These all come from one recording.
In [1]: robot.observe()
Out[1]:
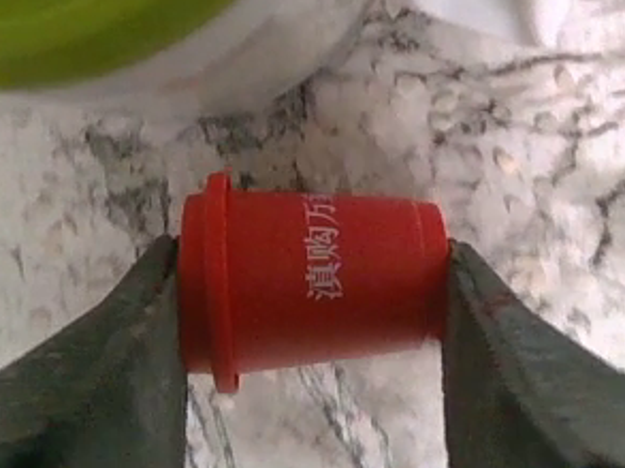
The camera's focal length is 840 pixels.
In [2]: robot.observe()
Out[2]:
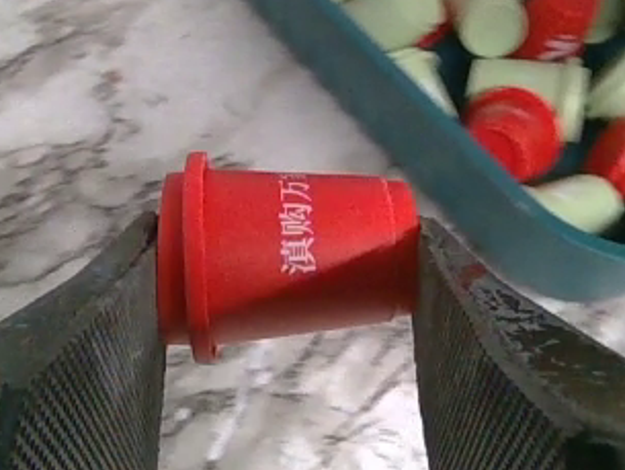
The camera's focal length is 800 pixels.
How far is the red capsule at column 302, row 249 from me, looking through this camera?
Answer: 13.0 cm
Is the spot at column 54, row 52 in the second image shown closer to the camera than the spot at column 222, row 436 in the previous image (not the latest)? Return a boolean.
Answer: false
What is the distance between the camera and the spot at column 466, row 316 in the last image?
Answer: 9.6 cm
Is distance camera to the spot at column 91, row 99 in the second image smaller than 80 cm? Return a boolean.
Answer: true
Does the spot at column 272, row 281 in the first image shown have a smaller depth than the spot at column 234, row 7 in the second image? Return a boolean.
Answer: true
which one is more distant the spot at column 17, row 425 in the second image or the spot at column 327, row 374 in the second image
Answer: the spot at column 327, row 374 in the second image
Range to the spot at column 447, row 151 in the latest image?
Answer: 26.5 cm
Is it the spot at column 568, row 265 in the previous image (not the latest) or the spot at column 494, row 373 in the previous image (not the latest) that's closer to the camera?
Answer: the spot at column 494, row 373 in the previous image (not the latest)
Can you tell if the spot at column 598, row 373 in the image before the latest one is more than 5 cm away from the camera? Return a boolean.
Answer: true
